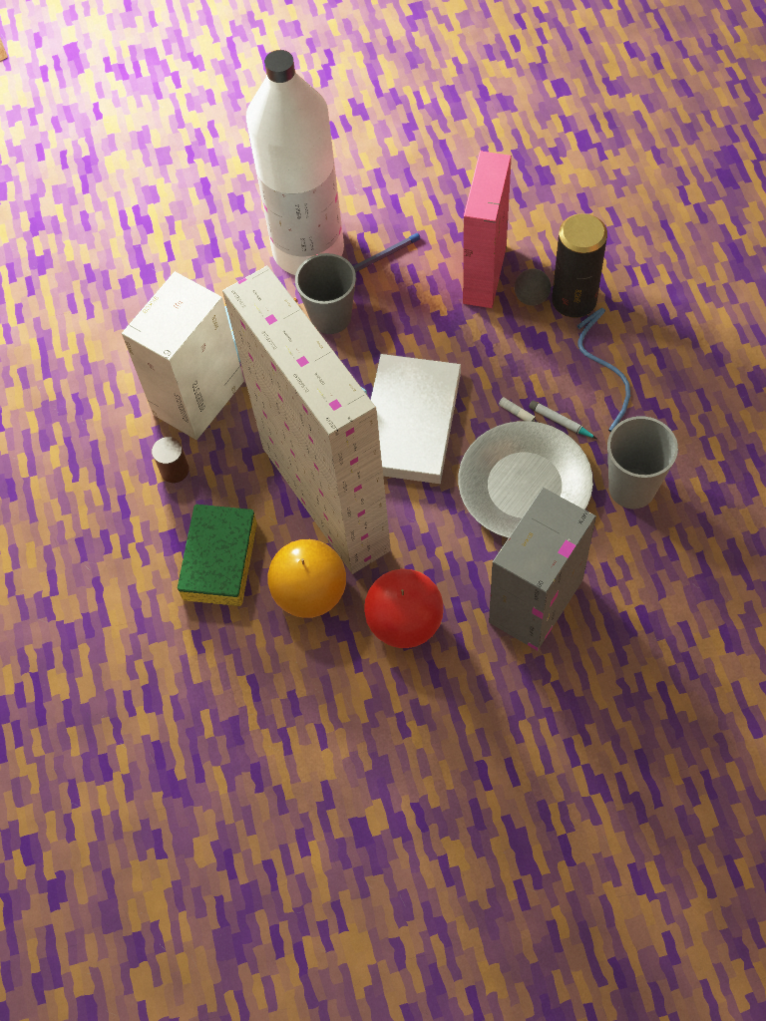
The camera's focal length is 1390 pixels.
1. Given the pen at 560,419 and pixel 269,31, return the one closer to the camera.
the pen at 560,419
2. what depth is the pencil at 387,252 at
5.5 ft
3. From this vantage point, how far off is the sponge at 217,554?
4.9 ft
4. What's the depth to pixel 43,419?
5.3 ft
5. how about pixel 275,155, is it farther than 10 ft from the camera
Reply YES or NO.
NO
